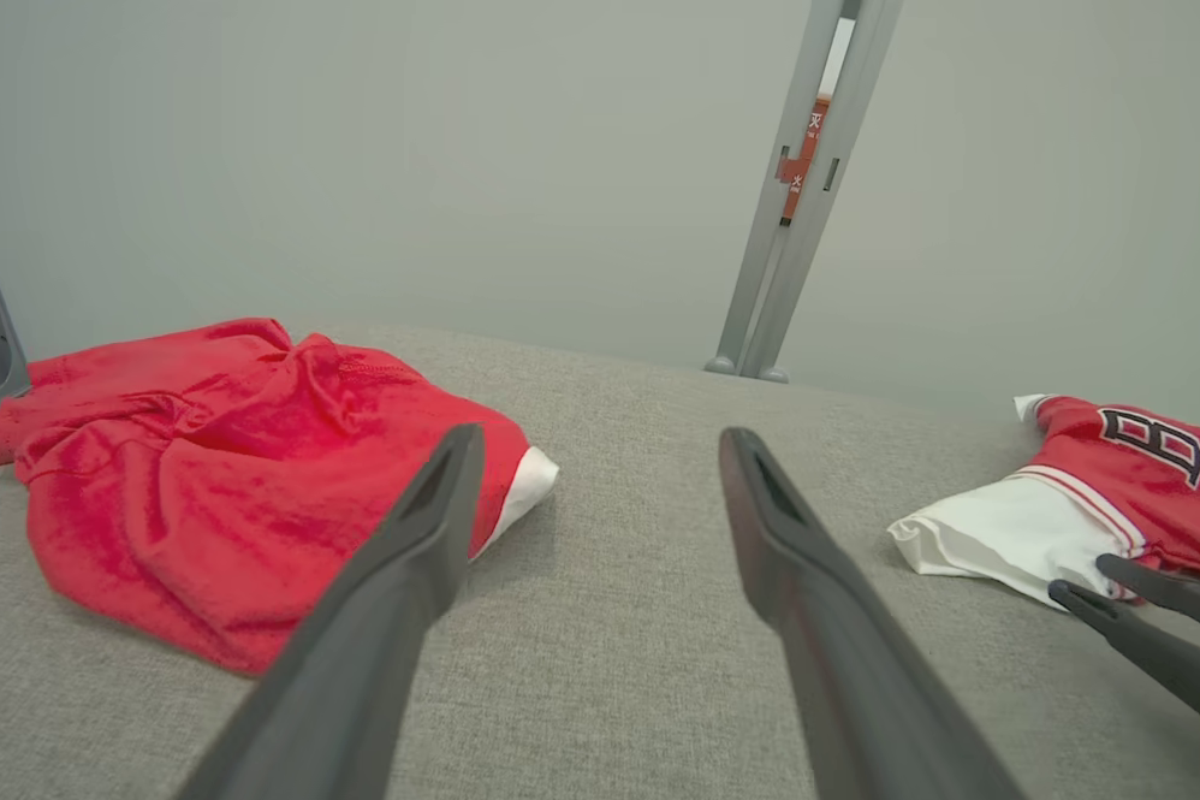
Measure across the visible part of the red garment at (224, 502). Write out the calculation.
Actual size ≈ 13.3 cm
Endpoints: (165, 640), (292, 346)
Size in the image = √((292 - 165)² + (640 - 346)²) = 320 px
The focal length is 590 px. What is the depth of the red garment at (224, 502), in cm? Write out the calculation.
Distance = focal length × actual size / size in the image = 590 × 13.3 / 320 = 24.5 cm
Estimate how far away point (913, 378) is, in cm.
76.1
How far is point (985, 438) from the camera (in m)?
0.416
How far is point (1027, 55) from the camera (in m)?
0.571
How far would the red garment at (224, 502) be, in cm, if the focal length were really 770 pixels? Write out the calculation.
Distance = focal length × actual size / size in the image = 770 × 13.3 / 320 = 32.0 cm
